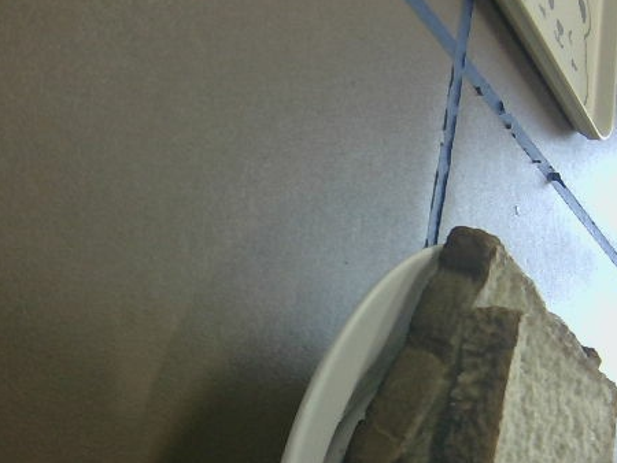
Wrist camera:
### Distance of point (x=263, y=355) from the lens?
about 18.4 centimetres

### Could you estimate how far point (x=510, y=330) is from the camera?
about 17.1 centimetres

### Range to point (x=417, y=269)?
about 18.1 centimetres

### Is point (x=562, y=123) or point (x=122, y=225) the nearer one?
point (x=122, y=225)

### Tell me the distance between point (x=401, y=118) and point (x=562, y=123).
about 19.1 centimetres

